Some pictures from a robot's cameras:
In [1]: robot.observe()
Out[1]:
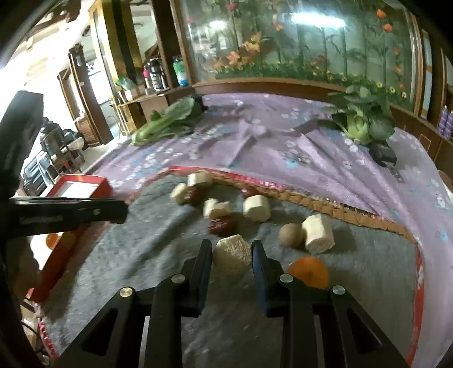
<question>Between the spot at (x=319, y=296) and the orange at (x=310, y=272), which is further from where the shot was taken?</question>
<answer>orange at (x=310, y=272)</answer>
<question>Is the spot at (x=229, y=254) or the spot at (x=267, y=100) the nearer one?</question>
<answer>spot at (x=229, y=254)</answer>
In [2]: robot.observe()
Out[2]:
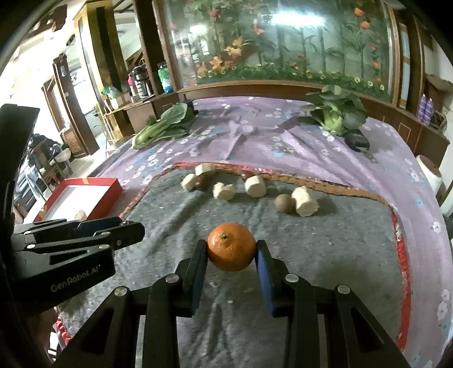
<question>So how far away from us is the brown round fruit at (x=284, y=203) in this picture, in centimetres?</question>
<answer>19.7</answer>
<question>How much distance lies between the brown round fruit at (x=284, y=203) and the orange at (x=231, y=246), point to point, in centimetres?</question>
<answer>11.5</answer>
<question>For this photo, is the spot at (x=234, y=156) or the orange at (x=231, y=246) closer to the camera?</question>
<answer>orange at (x=231, y=246)</answer>
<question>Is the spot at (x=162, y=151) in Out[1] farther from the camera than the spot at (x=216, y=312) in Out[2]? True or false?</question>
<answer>True.</answer>
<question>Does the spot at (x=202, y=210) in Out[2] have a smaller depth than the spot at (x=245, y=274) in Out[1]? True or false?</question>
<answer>False.</answer>
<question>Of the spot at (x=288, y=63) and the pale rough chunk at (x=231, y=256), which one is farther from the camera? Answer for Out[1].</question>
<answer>spot at (x=288, y=63)</answer>
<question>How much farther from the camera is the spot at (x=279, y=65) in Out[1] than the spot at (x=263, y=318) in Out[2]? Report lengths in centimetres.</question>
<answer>79.8</answer>
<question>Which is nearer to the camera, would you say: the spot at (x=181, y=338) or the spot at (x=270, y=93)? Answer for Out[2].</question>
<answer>spot at (x=181, y=338)</answer>
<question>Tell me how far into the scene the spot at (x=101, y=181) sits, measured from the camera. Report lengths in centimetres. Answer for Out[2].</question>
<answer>30.7</answer>
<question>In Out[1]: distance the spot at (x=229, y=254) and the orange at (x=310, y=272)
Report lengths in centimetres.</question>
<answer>6.1</answer>
